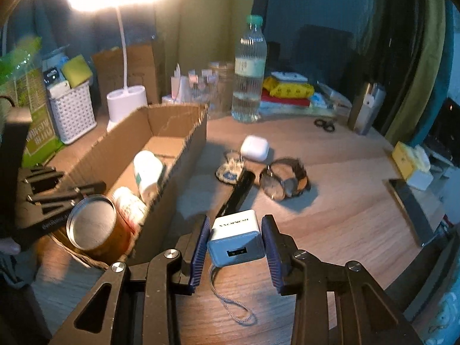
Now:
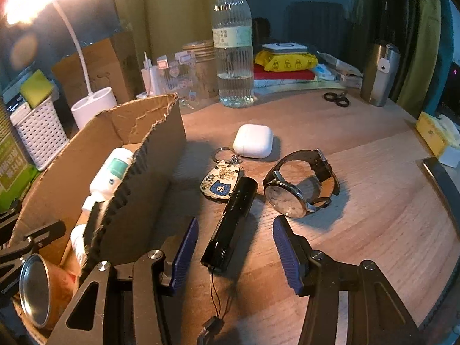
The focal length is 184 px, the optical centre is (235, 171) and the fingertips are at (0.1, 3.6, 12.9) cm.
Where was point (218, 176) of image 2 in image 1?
[228, 168]
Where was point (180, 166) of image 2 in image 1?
[200, 158]
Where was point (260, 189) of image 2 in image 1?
[257, 180]
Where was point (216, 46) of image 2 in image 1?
[236, 73]
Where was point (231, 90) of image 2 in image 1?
[241, 108]
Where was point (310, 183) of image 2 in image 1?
[291, 181]
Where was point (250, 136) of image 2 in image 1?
[253, 145]
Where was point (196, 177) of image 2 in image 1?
[212, 166]
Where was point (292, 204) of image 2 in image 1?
[276, 189]
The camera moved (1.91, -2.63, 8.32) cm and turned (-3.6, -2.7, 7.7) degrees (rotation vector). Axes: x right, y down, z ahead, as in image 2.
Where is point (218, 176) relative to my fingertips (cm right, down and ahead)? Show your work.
Same point in image 1: (228, 168)
Lens distortion: small
Corrected for the turn = (228, 168) rotated by (3.6, 2.7, -7.7) degrees = (236, 157)
Disparity in y = 157 - 176 = -19 px
Pixels from centre = 157 - 171 = -14 px
Depth = (focal length * move down - pixels from centre * move ahead) / disparity = (184 * (-2.63) - (-14) * 8.32) / (-19) = (-483.92 - (-116.48)) / (-19) = -367.44 / (-19) = 19.3 cm
Right of the camera = (x - centre x) * depth / focal length = (218 - 235) * 19.3 / 184 = -1.8 cm
Down from the camera = (y - centre y) * depth / focal length = (176 - 171) * 19.3 / 184 = 0.5 cm
From the fingertips = (right, down, depth) - fingertips = (-1.8, 0.5, 19.3) - (0.1, 3.6, 12.9) = (-1.9, -3.1, 6.4) cm
Between the fingers? no
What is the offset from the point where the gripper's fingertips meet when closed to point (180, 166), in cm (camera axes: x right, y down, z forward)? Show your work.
Same point in image 1: (200, 158)
Lens distortion: small
Corrected for the turn = (200, 158) rotated by (3.6, 2.7, -7.7) degrees = (207, 151)
Disparity in x = 207 - 180 = 27 px
Pixels from centre = 207 - 235 = -28 px
Depth = (focal length * move right - pixels from centre * move ahead) / disparity = (184 * 1.91 - (-28) * 8.32) / 27 = (351.44 - (-232.96)) / 27 = 584.4 / 27 = 21.6 cm
Right of the camera = (x - centre x) * depth / focal length = (180 - 235) * 21.6 / 184 = -6.5 cm
Down from the camera = (y - centre y) * depth / focal length = (166 - 171) * 21.6 / 184 = -0.6 cm
From the fingertips = (right, down, depth) - fingertips = (-6.5, -0.6, 21.6) - (0.1, 3.6, 12.9) = (-6.6, -4.2, 8.7) cm
Between the fingers? no
